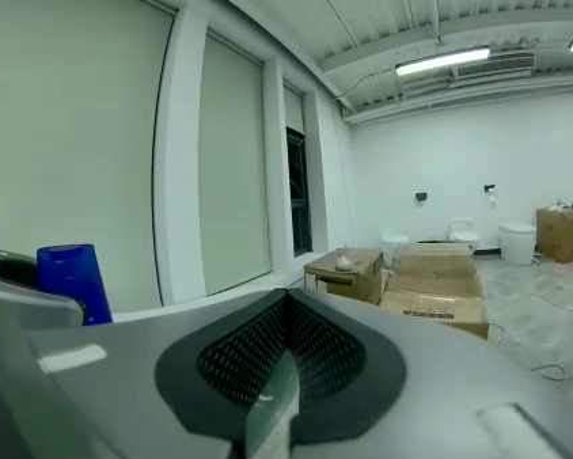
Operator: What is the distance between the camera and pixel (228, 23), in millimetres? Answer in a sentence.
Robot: The camera sees pixel (228, 23) at a depth of 1116 mm.
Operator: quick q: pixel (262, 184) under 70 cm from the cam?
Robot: No
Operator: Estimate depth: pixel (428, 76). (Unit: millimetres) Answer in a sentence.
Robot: The distance between the lens and pixel (428, 76) is 2110 mm.
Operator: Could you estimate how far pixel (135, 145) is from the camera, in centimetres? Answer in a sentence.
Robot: From the lens, pixel (135, 145) is about 94.3 cm away.
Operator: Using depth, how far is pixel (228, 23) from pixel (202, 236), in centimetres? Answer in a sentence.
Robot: Measured point to point, pixel (228, 23) and pixel (202, 236) are 169.3 cm apart.
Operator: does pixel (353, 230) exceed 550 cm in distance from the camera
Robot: No
